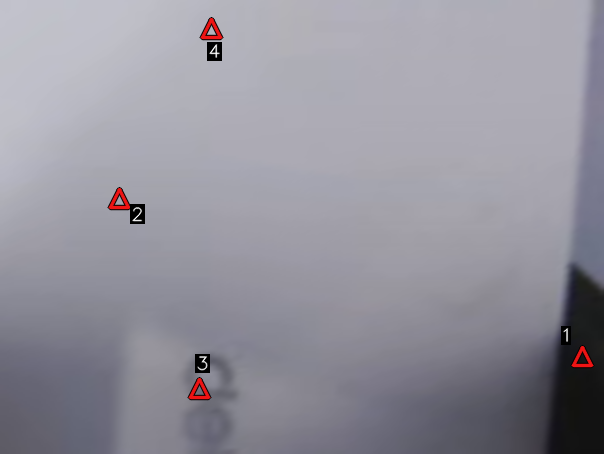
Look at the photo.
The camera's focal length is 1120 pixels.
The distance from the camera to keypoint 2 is 9.5 centimetres.
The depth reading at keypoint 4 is 9.1 centimetres.
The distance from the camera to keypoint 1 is 9.8 centimetres.
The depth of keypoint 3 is 10.2 centimetres.
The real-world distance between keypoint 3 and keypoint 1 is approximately 3.3 centimetres.
